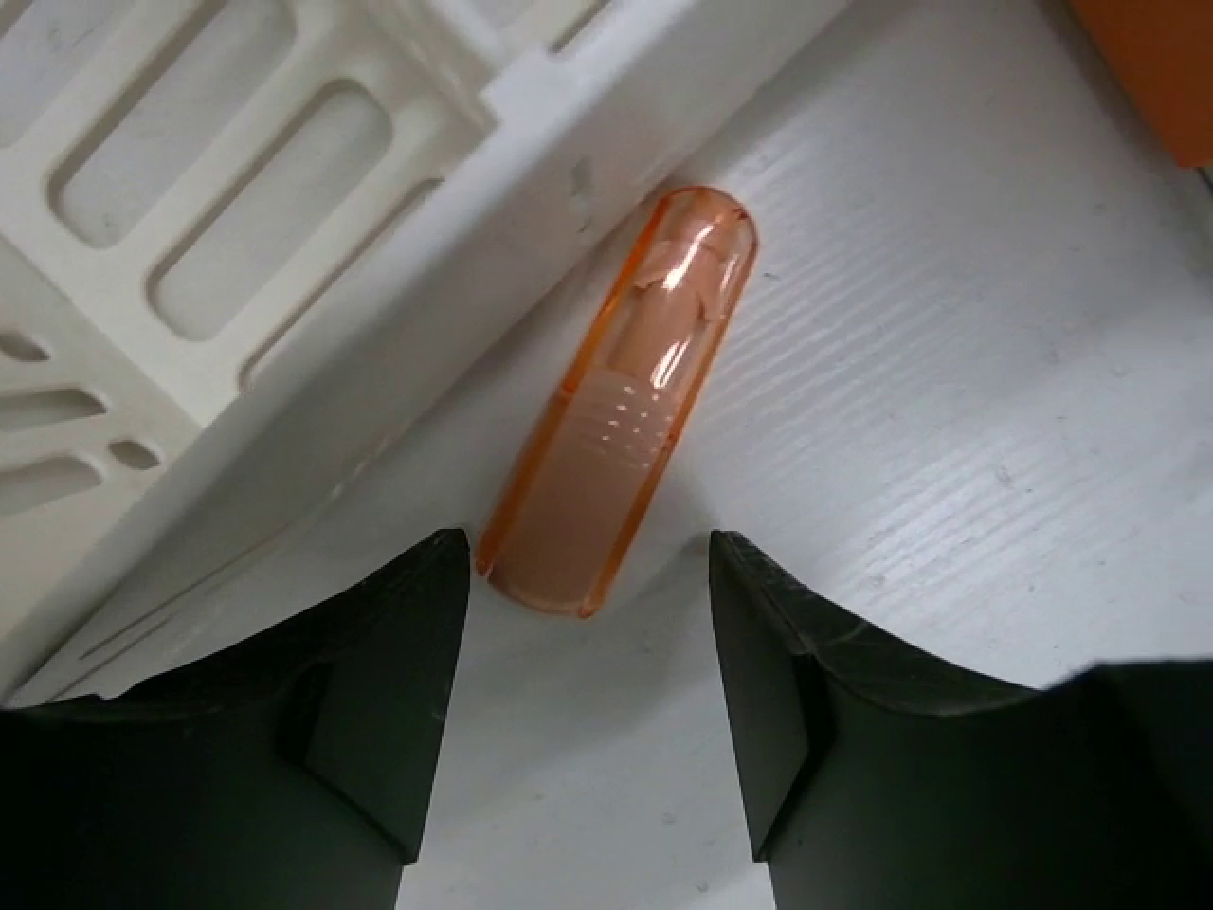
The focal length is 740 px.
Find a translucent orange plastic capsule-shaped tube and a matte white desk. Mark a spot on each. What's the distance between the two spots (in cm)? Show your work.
Translucent orange plastic capsule-shaped tube: pixel (628, 399), depth ≈ 13.5 cm
Matte white desk: pixel (946, 378), depth ≈ 14.5 cm
Offset in the image plane ≈ 6.3 cm
Depth offset = 14.5 − 13.5 = 1.0 cm
Straight-line distance = √(offset in the image plane² + depth offset²) = √(6.3² + 1.0²) = 6.4 cm
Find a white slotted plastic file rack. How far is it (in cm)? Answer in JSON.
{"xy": [285, 226], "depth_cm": 13.8}
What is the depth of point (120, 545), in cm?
6.2
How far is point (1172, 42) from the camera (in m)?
0.116
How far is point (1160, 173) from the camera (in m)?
0.137
